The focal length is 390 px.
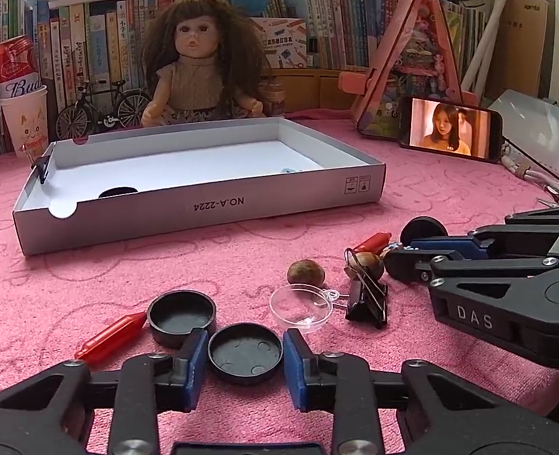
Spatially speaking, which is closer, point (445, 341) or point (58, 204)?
point (445, 341)

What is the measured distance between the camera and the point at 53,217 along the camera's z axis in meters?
0.225

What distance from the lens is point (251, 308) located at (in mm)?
201

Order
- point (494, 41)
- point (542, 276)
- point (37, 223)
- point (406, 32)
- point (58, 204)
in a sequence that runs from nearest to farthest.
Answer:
1. point (542, 276)
2. point (37, 223)
3. point (58, 204)
4. point (406, 32)
5. point (494, 41)

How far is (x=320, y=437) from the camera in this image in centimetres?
13.3

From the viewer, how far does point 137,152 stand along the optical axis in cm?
44.5

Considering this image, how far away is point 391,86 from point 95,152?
0.431m

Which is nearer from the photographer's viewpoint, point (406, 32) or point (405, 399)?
point (405, 399)

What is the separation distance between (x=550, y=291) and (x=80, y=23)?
0.678 metres

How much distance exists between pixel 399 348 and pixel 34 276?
0.224m

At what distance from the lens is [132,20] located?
54.6 centimetres

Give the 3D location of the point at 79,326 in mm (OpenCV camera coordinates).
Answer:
(-103, 51, 176)

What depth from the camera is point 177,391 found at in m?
0.095

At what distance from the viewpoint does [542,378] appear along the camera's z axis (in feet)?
0.507

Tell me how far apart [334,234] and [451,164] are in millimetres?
292

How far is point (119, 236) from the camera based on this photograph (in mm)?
254

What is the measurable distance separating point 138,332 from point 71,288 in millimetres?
67

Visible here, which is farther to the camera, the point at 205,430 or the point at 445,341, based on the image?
the point at 445,341

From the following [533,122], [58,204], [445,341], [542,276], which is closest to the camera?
[542,276]

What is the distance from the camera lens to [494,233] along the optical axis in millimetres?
195

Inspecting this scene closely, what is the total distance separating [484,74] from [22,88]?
2.938ft

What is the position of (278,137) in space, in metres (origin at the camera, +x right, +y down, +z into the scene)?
(0.000, -0.122, 0.515)

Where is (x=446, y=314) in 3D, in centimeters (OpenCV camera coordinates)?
(7.5, 3.8, 15.8)
